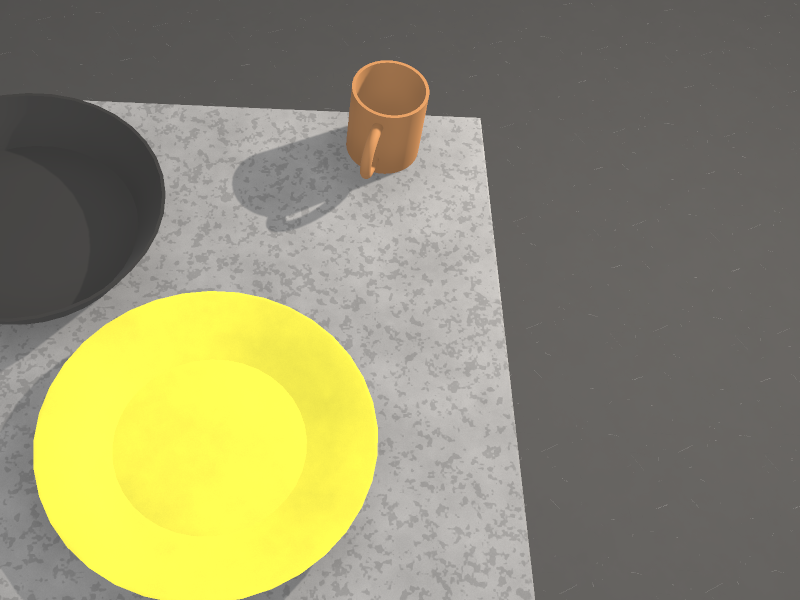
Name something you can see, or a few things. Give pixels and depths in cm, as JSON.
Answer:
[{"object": "plate", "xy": [205, 447], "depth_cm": 80.0}]

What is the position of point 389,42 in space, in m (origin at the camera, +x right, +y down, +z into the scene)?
(-0.023, -0.559, 2.208)

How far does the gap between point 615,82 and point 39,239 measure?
160.6 cm

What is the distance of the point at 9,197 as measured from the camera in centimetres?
90.4

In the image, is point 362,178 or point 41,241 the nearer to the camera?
point 41,241

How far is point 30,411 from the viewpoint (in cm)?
80.4

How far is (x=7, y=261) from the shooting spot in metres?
0.87

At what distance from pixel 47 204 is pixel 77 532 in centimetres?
31.4

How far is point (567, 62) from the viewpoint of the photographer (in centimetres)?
223.7

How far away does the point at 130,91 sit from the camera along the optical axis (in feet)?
6.73

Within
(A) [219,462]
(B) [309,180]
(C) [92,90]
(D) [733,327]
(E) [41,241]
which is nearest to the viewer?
(A) [219,462]

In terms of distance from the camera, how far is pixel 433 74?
85.52 inches

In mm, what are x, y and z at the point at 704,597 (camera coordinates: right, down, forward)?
(487, 475, 1627)

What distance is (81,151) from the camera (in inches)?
36.94

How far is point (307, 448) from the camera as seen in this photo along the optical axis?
0.81 meters

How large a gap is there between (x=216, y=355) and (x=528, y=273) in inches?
45.49

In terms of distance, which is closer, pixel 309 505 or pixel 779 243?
pixel 309 505

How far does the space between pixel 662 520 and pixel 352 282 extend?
1.00 meters
